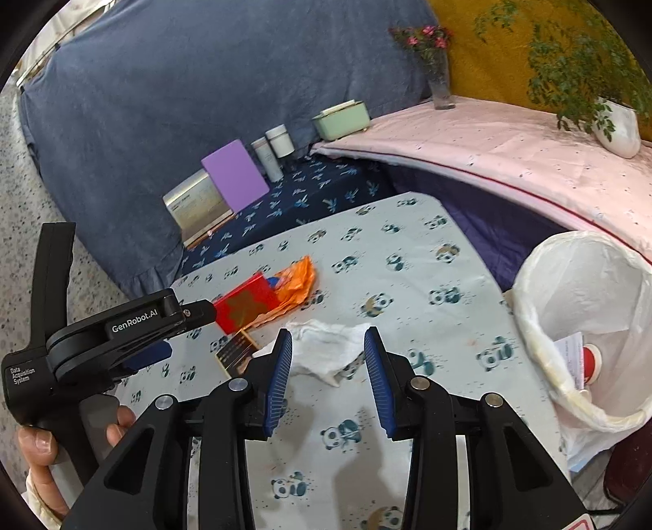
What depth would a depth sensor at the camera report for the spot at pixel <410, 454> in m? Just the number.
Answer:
0.156
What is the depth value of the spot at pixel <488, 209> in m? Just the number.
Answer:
0.526
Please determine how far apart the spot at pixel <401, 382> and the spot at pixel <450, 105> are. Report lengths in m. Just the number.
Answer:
1.149
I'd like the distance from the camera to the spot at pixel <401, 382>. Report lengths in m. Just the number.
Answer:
0.082
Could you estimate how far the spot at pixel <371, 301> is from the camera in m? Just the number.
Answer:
0.293
